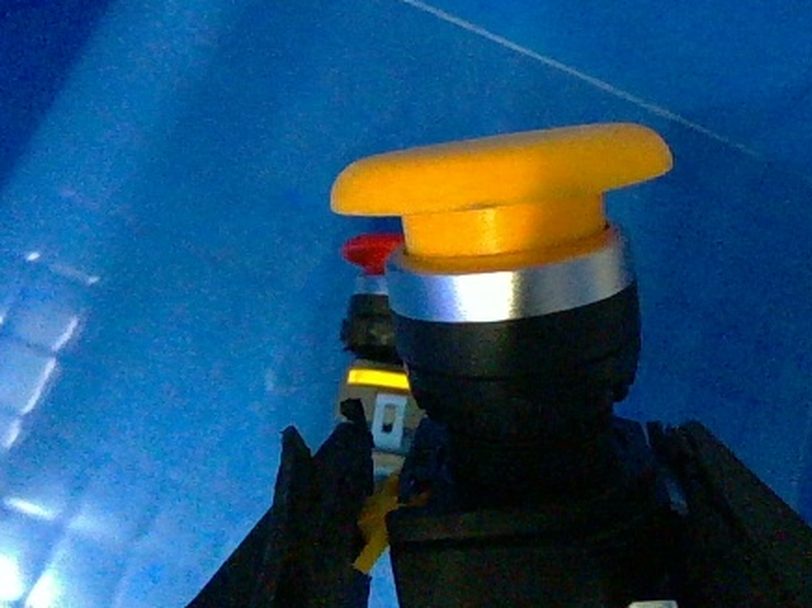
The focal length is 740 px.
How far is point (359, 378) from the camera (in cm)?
21.3
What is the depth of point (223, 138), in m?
0.254
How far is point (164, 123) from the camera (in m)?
0.250
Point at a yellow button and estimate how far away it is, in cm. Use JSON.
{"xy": [506, 194], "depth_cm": 7.5}
